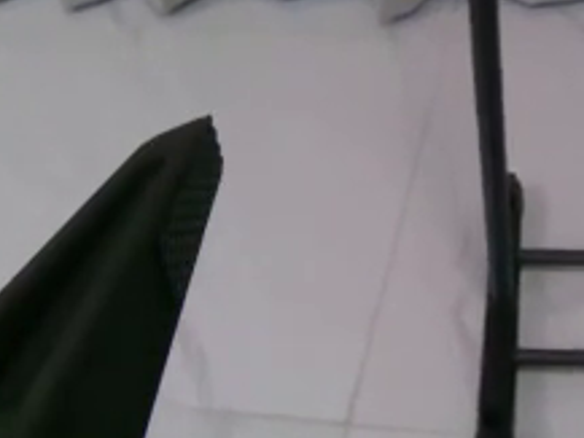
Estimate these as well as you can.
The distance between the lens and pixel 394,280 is 3.4 feet.
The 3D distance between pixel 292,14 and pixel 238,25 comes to 0.3 feet.
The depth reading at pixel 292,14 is 4.9 feet.
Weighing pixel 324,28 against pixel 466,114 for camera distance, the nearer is pixel 466,114.
